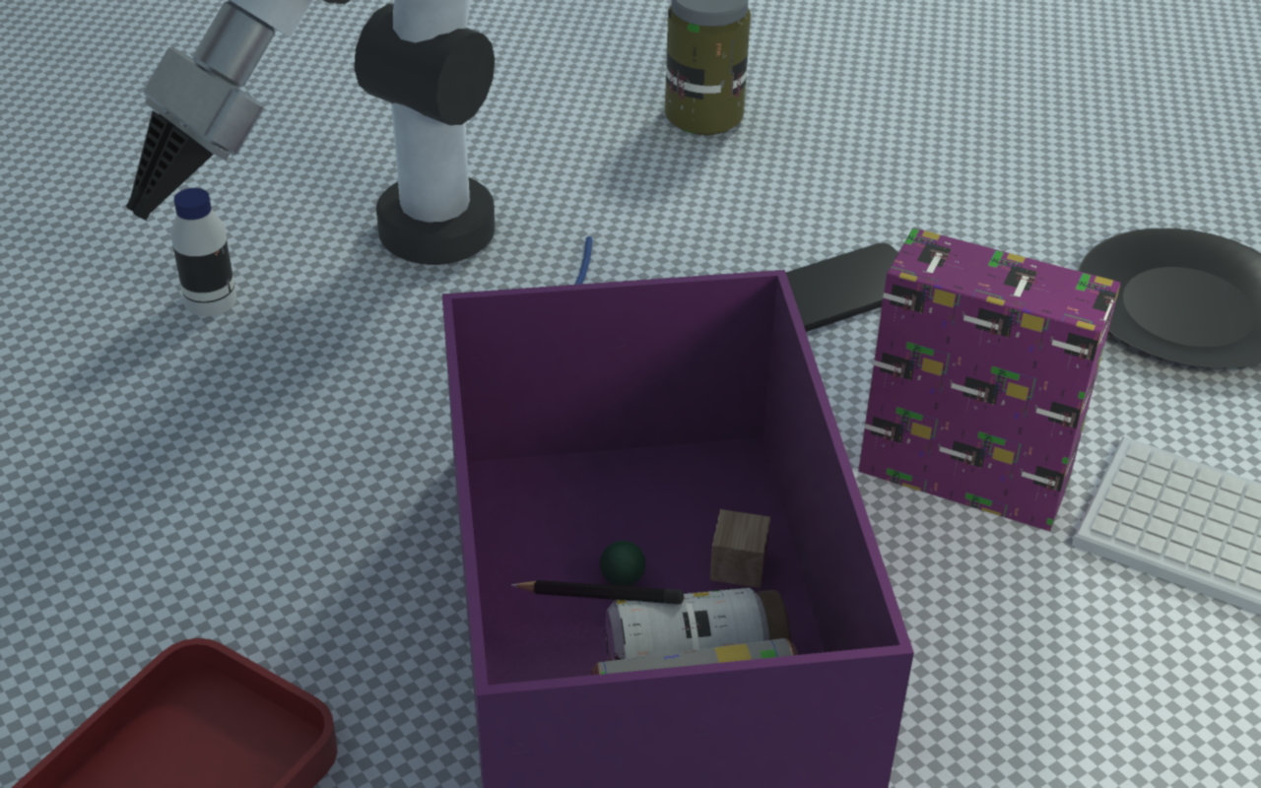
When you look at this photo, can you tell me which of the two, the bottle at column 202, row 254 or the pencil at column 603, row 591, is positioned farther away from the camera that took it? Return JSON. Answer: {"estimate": "bottle"}
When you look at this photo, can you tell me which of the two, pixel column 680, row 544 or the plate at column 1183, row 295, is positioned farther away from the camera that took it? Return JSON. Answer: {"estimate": "plate at column 1183, row 295"}
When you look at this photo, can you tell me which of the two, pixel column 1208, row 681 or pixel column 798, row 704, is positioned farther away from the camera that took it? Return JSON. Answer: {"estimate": "pixel column 1208, row 681"}
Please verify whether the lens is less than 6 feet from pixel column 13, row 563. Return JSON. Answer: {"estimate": true}
